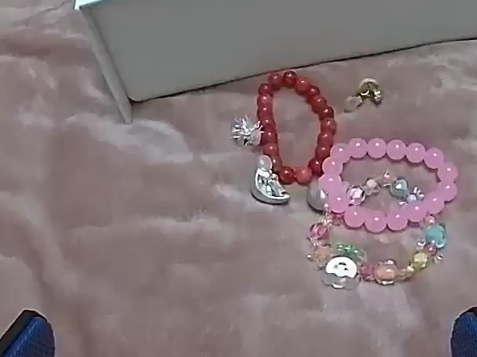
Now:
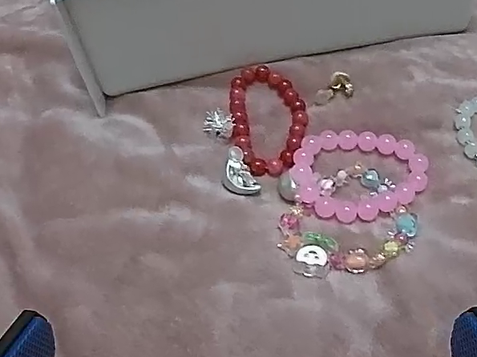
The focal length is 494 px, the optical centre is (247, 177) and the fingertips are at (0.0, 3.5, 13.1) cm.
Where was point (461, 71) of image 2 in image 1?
out of view
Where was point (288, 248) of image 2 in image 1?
[318, 259]
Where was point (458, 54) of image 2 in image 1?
out of view
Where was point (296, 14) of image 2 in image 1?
[324, 19]
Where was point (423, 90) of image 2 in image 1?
[452, 96]
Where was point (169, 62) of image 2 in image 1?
[196, 66]
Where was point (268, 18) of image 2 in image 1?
[296, 23]
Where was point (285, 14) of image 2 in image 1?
[314, 20]
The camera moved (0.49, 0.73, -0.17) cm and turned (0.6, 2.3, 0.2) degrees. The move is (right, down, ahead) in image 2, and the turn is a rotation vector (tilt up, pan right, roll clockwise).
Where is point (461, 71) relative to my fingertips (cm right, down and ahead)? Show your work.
Match in image 1: out of view, so can't triangulate
Depth by eye ≈ 30.9 cm
Right of the camera ≈ 14.6 cm
Down from the camera ≈ -7.2 cm
From the fingertips = (right, down, depth) − fingertips = (14.6, -7.2, 30.9) − (0.0, 3.5, 13.1) = (14.6, -10.7, 17.8) cm
Between the fingers? no
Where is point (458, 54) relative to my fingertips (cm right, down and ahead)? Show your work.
Match in image 1: out of view, so can't triangulate
Depth by eye ≈ 31.7 cm
Right of the camera ≈ 14.8 cm
Down from the camera ≈ -8.6 cm
From the fingertips = (right, down, depth) − fingertips = (14.8, -8.6, 31.7) − (0.0, 3.5, 13.1) = (14.8, -12.1, 18.6) cm
Between the fingers? no
